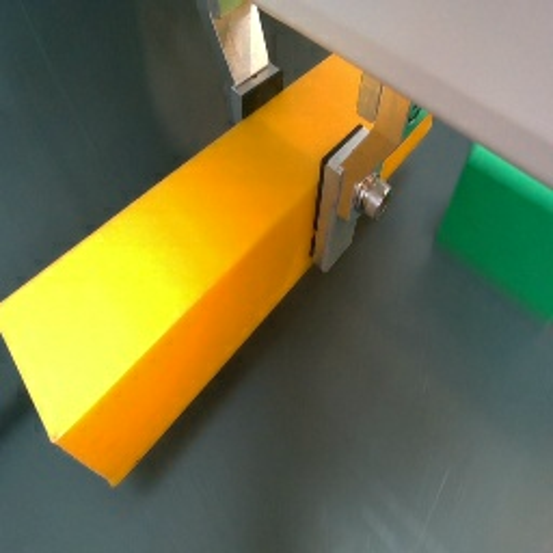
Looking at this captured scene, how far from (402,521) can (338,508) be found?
2.3 centimetres

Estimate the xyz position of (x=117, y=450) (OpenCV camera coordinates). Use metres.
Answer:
(-0.043, 0.036, 0.094)

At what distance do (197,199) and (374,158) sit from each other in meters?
0.056

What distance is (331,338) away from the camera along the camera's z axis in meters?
0.158

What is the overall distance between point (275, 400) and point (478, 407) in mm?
86

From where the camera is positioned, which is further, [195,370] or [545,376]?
[545,376]

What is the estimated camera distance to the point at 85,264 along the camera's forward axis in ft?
0.313

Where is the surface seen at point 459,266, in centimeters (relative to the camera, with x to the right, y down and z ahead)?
(9.9, -0.5, 17.7)

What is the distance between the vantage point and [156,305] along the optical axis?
90 mm

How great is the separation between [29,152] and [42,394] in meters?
0.098

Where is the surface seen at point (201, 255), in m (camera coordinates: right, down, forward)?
(-0.020, -0.005, 0.098)

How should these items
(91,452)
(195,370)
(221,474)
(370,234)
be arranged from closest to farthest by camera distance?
1. (91,452)
2. (195,370)
3. (221,474)
4. (370,234)

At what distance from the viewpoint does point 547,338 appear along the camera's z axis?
0.156 m

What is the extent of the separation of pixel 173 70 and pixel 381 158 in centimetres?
11.9

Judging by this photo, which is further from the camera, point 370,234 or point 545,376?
point 370,234

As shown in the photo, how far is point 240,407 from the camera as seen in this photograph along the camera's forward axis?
14.3 cm

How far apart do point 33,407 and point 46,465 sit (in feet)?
0.074

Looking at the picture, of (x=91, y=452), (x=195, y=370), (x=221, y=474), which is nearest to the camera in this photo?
(x=91, y=452)

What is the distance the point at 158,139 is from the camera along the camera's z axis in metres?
0.168

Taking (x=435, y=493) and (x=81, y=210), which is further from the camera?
(x=81, y=210)

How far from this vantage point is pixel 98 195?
0.154 m

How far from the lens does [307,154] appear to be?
0.119 m

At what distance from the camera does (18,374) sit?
0.139 meters
